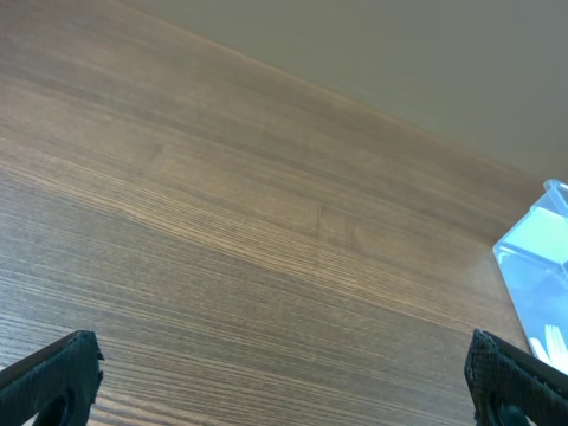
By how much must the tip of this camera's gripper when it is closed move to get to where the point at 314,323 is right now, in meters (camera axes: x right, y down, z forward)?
(0.023, 0.048, 0.188)

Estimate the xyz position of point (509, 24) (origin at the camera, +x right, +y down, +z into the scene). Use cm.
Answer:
(30.4, -25.5, 51.3)

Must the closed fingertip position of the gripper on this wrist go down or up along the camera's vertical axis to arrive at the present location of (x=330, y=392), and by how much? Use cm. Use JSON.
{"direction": "down", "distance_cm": 8.3}

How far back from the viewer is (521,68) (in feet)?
1.802

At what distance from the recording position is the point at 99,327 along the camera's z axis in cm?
22.4

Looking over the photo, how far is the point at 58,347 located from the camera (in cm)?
8.1

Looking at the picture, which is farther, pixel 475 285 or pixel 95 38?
pixel 95 38

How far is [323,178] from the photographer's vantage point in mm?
424

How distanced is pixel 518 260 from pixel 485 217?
7.9 centimetres

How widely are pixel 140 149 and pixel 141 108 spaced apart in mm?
68

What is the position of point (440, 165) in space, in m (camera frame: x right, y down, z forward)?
(0.228, -0.070, 0.556)

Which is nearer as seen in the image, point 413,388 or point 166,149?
point 413,388

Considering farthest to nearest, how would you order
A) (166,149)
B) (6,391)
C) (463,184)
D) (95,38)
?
(463,184), (95,38), (166,149), (6,391)

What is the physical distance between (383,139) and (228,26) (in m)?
0.275

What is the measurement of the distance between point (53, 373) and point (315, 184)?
13.66 inches

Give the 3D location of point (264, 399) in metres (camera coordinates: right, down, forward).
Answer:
(-0.012, 0.113, 0.231)

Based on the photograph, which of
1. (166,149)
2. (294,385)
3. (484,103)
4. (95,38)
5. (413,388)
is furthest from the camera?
(484,103)

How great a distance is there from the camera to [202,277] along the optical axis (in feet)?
0.902

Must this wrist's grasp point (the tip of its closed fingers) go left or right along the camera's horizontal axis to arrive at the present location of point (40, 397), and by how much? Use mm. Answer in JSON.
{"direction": "left", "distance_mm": 46}

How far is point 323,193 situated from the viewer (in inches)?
15.83

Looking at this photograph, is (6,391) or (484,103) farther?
(484,103)

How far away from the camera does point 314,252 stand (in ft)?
1.099

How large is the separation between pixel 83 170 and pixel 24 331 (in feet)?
0.452

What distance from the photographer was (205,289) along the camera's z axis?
0.883ft

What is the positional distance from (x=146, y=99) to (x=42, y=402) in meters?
0.376

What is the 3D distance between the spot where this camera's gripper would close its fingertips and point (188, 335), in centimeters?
16.3

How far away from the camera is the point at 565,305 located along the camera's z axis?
1.307 feet
